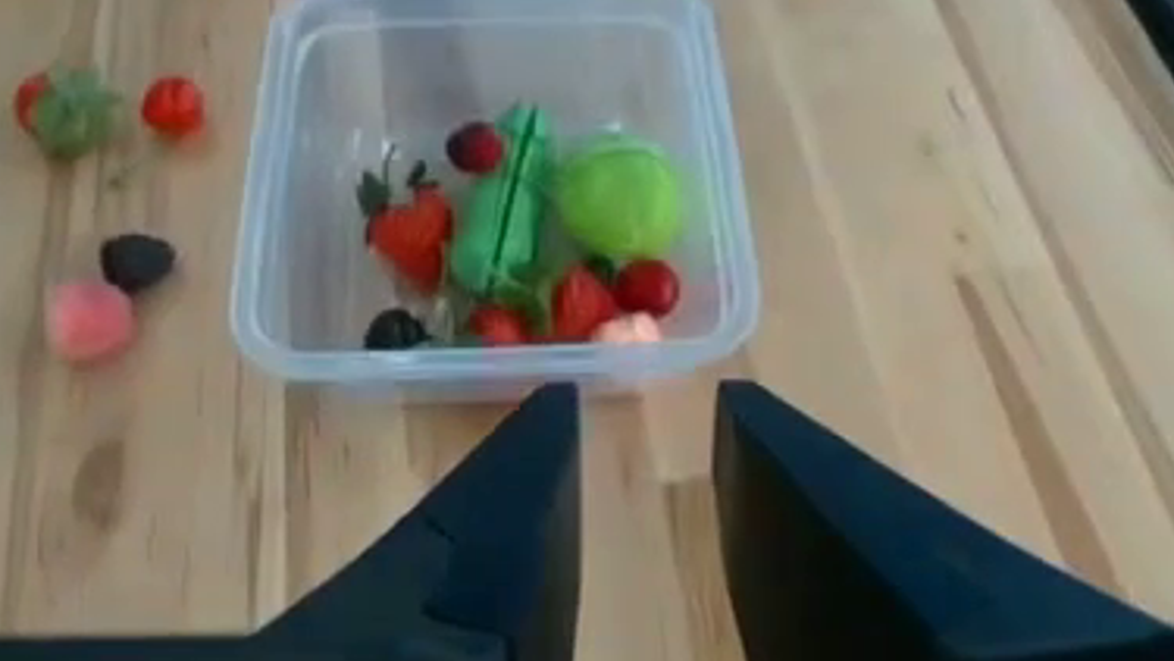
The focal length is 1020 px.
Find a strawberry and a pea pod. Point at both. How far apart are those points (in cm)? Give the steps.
Strawberry: pixel (408, 230), depth: about 38.4 cm
Pea pod: pixel (493, 252), depth: about 37.0 cm
Difference in the image plane: about 3.4 cm
Depth difference = 38.4 - 37.0 = 1.4 cm
Distance = sqrt(difference in the image plane^2 + depth difference^2) = sqrt(3.4^2 + 1.4^2) = 3.7 cm
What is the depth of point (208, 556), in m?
0.35
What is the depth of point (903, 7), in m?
0.49
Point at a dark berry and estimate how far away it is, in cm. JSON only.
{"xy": [139, 258], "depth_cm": 38.6}
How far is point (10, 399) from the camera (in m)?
0.37
